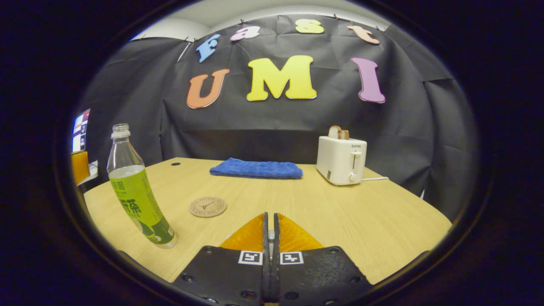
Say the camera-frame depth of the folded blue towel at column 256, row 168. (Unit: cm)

54 cm.

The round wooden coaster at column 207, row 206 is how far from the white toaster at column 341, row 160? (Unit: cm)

41 cm.

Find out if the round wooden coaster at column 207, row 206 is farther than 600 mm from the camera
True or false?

False.

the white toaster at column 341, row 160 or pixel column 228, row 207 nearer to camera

Pixel column 228, row 207.

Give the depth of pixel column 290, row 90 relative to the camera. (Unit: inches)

23 in.

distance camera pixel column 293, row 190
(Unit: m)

0.39 m.

